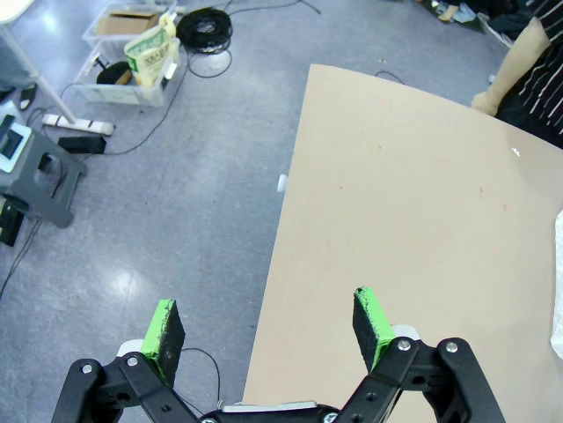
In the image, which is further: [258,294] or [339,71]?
[258,294]

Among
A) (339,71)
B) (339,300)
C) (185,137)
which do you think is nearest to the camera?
(339,300)

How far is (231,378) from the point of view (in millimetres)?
1187

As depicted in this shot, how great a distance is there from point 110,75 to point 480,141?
181.3 centimetres

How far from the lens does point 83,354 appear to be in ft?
3.91

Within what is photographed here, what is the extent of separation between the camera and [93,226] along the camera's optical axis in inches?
53.75

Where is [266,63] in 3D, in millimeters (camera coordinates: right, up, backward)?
(-79, 853, -1643)

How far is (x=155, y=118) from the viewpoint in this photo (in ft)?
5.02

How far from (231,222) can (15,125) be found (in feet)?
3.70

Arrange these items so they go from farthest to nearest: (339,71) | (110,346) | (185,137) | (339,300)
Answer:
1. (185,137)
2. (110,346)
3. (339,71)
4. (339,300)

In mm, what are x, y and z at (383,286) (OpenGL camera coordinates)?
(139, -96, -413)

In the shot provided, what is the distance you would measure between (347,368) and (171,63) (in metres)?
1.64

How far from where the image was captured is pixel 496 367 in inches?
14.75

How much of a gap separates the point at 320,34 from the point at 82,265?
6.053ft

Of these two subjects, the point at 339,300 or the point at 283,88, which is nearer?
the point at 339,300

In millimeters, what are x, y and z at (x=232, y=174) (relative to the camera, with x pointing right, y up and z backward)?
(-222, 192, -1441)

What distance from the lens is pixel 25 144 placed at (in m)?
1.02

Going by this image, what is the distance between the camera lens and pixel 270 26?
5.705 ft

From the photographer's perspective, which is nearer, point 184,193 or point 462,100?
point 184,193

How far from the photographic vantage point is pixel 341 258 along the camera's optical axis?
0.42 metres

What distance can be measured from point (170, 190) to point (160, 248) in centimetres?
27.0

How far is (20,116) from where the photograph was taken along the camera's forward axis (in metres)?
1.61

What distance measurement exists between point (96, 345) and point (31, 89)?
1.83 meters
